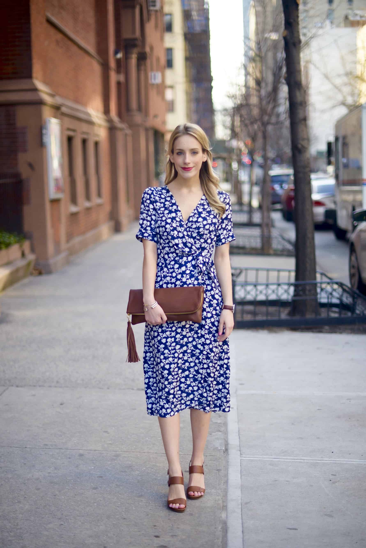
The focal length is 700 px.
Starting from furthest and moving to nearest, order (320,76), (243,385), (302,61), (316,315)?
(320,76) → (302,61) → (316,315) → (243,385)

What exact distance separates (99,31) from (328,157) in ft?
24.5

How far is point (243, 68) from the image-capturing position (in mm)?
19859

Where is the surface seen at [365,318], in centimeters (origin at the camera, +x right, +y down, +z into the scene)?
(204, 50, 783)

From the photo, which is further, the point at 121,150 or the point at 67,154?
the point at 121,150

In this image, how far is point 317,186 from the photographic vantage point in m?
23.8

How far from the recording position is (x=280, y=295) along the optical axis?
862cm

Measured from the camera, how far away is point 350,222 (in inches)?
643

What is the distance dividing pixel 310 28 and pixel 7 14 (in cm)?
565

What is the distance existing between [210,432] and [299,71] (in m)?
5.30

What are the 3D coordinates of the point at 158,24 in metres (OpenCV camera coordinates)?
(-1.39, -13.97, 39.22)

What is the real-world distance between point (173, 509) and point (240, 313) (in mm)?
5334

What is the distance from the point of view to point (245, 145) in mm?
24500

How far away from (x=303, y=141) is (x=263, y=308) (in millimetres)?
2163

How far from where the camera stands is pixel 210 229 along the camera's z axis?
3562 millimetres

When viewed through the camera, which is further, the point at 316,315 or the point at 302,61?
the point at 302,61

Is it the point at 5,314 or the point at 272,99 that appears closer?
the point at 5,314

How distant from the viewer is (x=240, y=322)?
7.86 metres

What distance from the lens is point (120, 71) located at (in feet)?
75.8

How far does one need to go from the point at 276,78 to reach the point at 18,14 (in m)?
6.49

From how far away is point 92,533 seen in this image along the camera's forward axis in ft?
10.6

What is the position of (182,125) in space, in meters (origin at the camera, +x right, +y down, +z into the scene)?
(0.00, -0.75, 3.54)

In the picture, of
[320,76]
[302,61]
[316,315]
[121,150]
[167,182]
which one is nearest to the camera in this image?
[167,182]
